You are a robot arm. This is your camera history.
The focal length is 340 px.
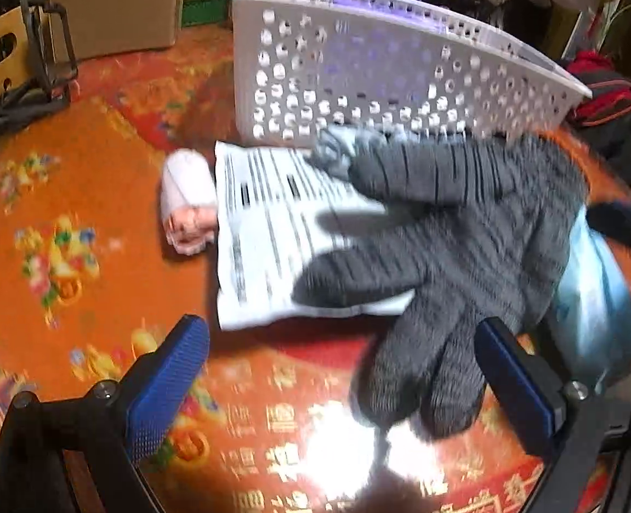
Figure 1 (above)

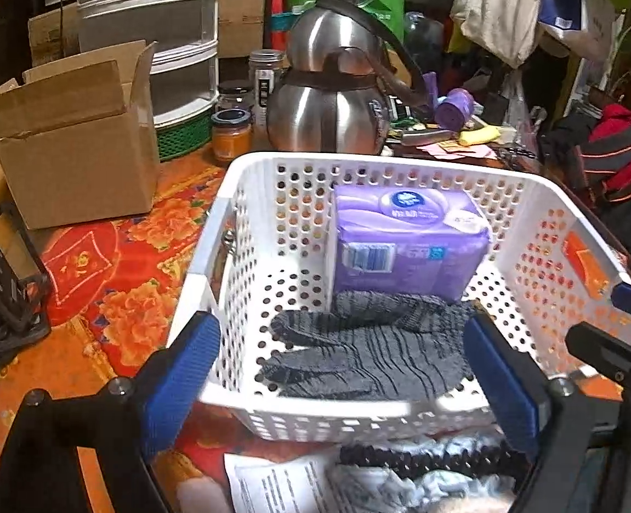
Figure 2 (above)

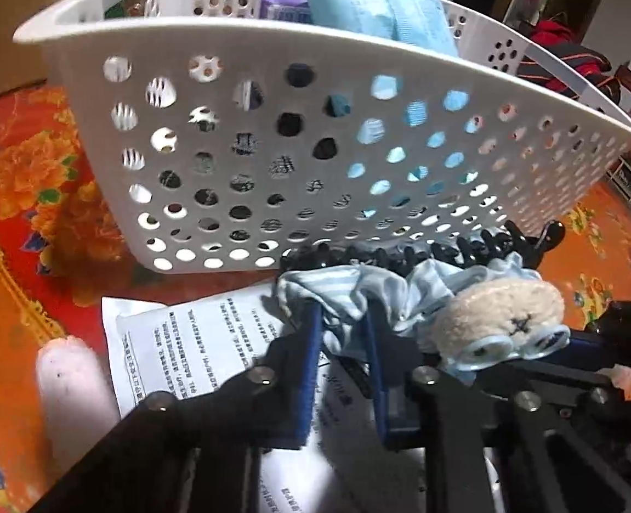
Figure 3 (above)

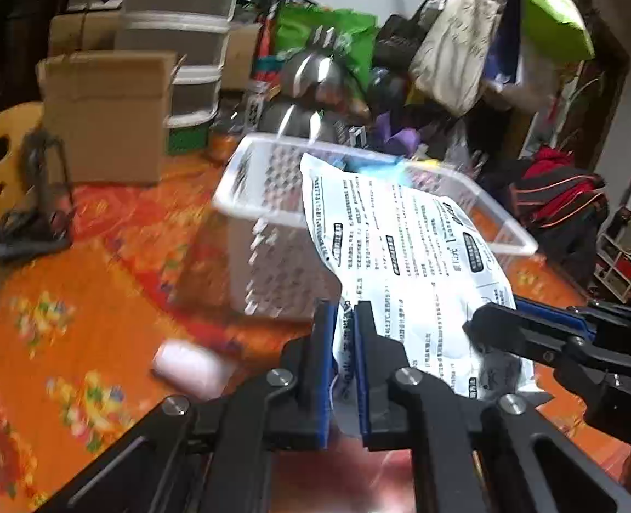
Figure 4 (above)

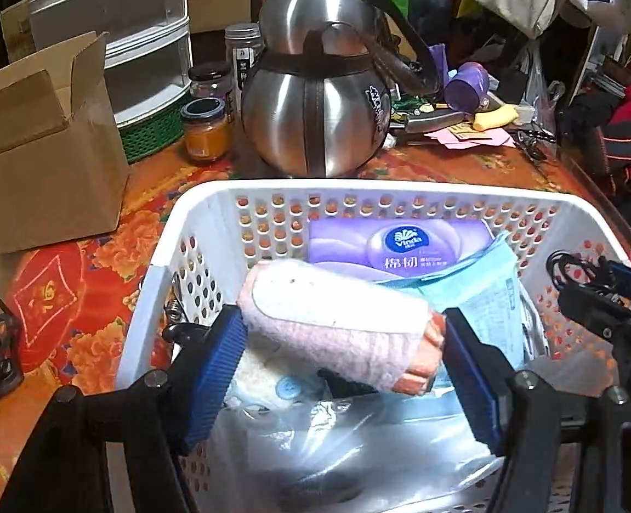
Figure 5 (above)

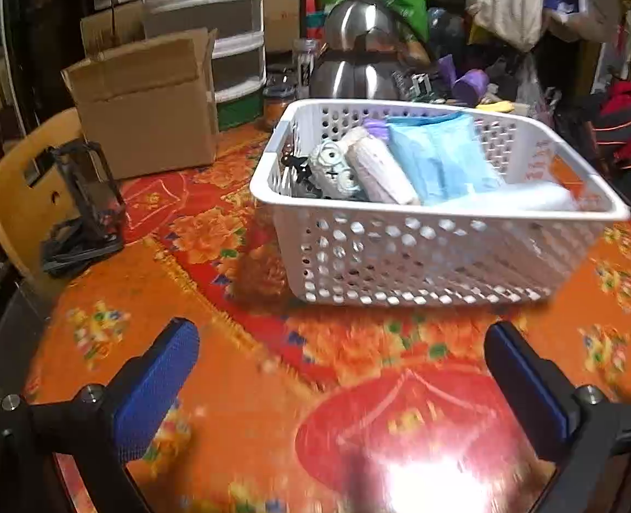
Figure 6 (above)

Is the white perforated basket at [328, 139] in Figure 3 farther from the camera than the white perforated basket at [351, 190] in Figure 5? no
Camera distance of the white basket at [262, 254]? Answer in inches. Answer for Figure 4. 10.4 in
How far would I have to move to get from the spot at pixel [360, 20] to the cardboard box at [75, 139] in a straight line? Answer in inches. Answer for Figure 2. 14.0 in
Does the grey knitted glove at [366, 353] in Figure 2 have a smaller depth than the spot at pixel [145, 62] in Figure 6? yes
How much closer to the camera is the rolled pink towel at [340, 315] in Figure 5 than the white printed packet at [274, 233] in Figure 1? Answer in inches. 2.3 in
